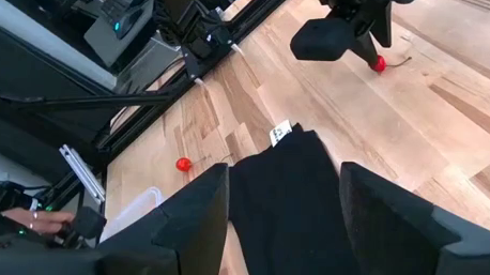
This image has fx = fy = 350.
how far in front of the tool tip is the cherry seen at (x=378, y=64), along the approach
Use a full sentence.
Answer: The approach-axis offset between the TCP and the cherry seen at (x=378, y=64) is 34.9 cm.
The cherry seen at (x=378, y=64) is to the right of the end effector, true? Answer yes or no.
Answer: yes
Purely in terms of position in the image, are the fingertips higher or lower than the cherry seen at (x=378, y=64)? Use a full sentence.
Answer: In the image, the fingertips appear lower than the cherry seen at (x=378, y=64).
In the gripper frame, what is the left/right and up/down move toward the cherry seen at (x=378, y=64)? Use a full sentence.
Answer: To line the gripper up with the cherry seen at (x=378, y=64) in its own frame, it should move 14.7 cm right and 3.9 cm down.
